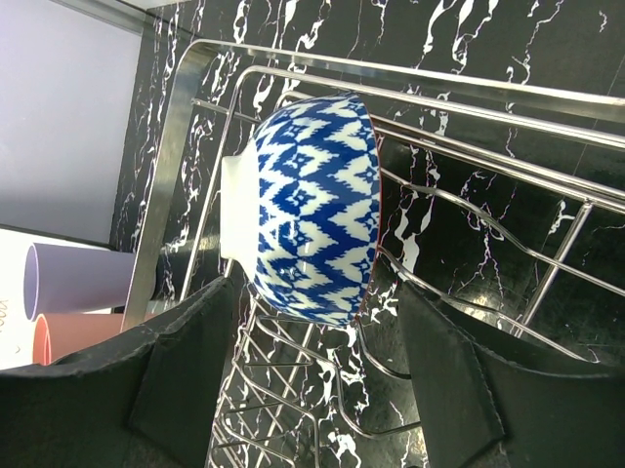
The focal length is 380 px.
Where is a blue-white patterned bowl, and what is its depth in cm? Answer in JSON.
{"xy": [300, 190], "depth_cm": 14.2}
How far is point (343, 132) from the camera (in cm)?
14.6
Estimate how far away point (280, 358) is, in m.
0.31
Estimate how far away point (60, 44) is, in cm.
51.2
